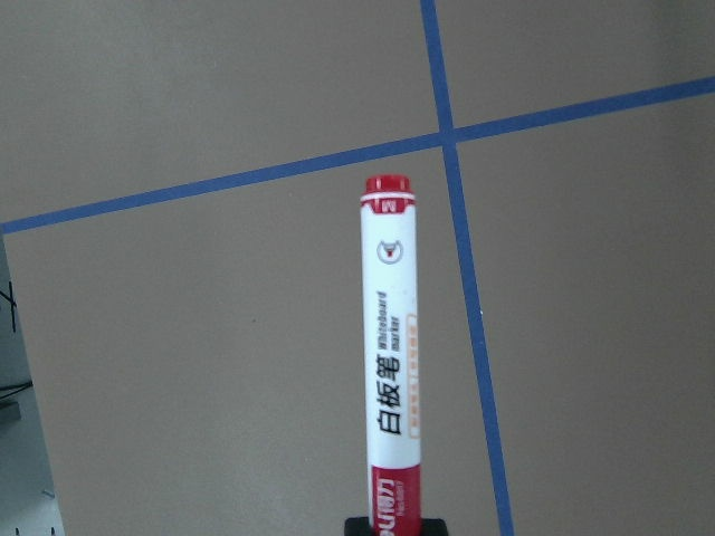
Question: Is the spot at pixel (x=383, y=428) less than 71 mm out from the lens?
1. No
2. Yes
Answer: 1

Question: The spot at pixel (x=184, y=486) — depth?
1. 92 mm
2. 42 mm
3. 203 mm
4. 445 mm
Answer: 4

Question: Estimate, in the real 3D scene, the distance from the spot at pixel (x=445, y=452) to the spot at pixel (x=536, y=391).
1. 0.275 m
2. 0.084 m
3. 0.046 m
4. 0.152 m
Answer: 2

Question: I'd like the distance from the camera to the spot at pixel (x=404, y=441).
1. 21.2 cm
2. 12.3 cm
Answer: 2

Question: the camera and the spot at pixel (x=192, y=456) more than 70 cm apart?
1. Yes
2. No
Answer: 2

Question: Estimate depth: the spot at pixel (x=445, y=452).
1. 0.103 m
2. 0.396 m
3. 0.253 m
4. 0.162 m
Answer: 2

